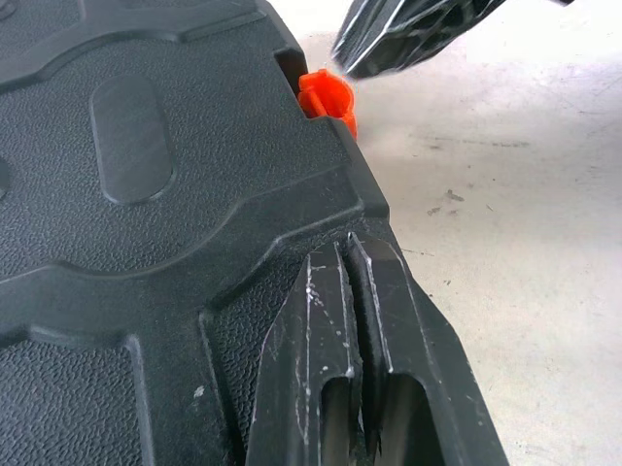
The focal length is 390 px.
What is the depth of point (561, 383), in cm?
12.5
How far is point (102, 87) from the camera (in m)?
0.133
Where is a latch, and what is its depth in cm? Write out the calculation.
Position in the image: (325, 96)
Opposite edges: (298, 84), (354, 110)
Size in pixels = sqrt((354 - 298)**2 + (110 - 84)**2) = 62 px
Physical size ~ 2.3 cm
Distance = focal length * physical size / size in pixels = 390 * 2.3 / 62 = 14.5 cm
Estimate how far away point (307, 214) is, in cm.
10.4
